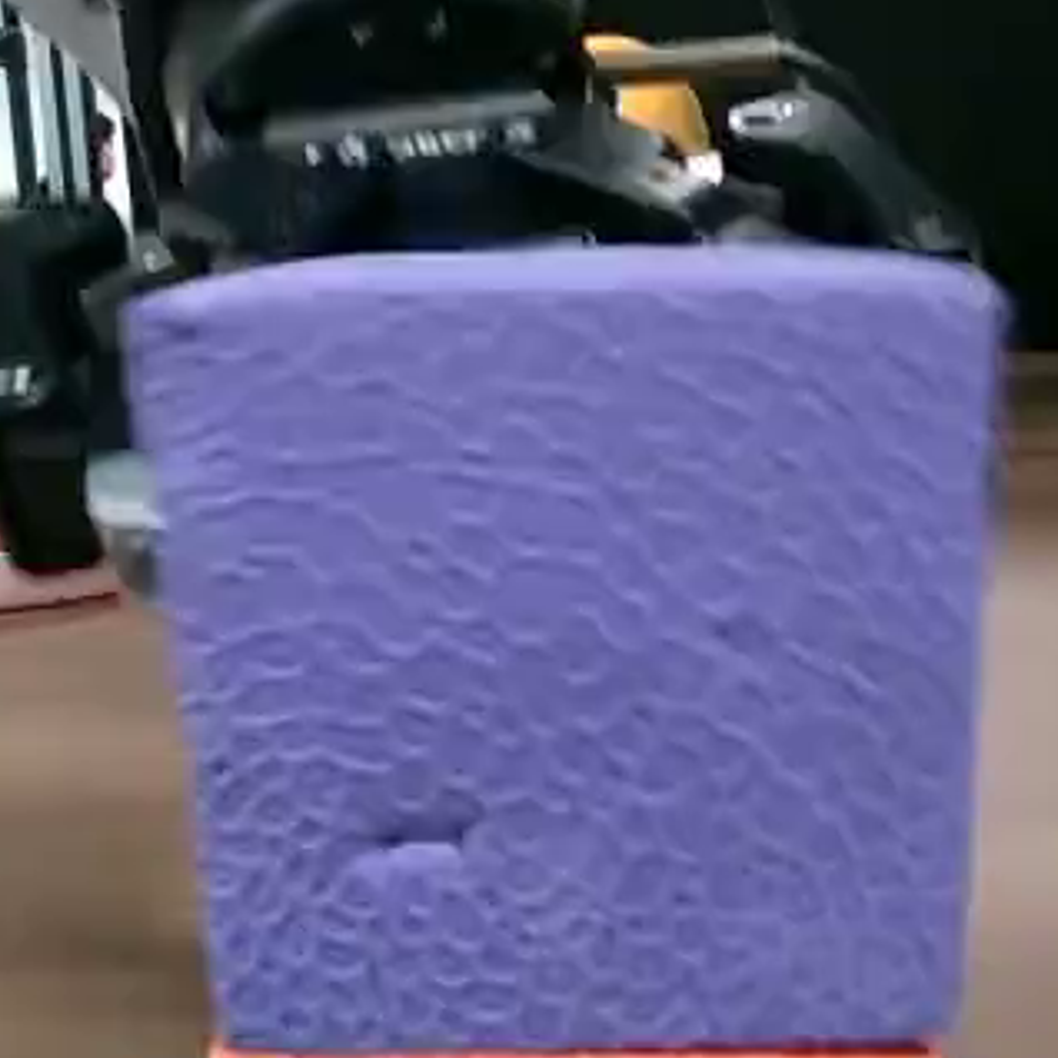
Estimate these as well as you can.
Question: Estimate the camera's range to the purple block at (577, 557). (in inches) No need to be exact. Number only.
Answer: 4

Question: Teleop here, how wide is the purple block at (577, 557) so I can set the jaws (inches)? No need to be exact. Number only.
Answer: 2

